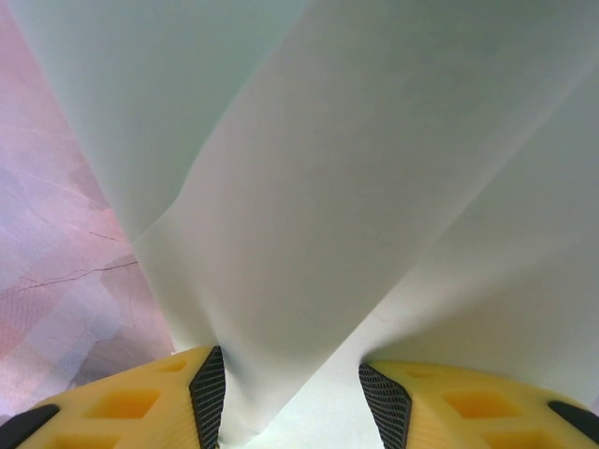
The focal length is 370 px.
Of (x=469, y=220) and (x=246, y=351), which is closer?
(x=469, y=220)

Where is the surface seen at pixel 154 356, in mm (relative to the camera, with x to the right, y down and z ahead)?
(-40, 38, 106)

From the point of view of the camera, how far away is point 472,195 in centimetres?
6.0

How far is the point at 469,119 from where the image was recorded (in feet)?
0.178

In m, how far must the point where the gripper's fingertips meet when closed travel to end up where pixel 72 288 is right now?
0.062

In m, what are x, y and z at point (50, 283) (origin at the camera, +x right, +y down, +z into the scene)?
(-0.063, 0.015, 0.094)

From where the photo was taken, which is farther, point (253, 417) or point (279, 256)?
point (253, 417)

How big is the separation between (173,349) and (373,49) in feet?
0.289

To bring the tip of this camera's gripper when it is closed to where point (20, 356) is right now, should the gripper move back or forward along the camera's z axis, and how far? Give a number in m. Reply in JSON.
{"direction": "forward", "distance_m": 0.045}

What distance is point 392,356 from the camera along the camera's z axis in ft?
0.266

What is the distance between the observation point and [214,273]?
76 millimetres

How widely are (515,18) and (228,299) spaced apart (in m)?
0.068

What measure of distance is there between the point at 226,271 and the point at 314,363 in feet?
0.106

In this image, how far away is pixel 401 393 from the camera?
70 mm

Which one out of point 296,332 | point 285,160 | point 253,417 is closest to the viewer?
point 285,160

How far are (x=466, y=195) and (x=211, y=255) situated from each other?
0.048 metres

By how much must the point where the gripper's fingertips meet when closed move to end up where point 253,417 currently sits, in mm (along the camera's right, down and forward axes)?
(-14, 22, 16)

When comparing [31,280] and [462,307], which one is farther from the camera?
[31,280]

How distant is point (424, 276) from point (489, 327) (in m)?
0.017

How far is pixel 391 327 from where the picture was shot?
75 mm

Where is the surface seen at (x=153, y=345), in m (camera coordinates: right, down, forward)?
(-0.039, 0.033, 0.102)

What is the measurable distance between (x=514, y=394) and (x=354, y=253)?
3.8 cm

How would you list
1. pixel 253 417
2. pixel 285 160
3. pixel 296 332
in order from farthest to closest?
pixel 253 417
pixel 296 332
pixel 285 160

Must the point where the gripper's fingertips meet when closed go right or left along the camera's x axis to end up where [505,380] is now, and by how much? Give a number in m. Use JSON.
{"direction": "right", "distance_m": 0.039}

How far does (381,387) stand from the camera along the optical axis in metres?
0.080

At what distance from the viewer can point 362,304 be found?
72 millimetres

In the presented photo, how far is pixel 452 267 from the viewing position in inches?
2.66
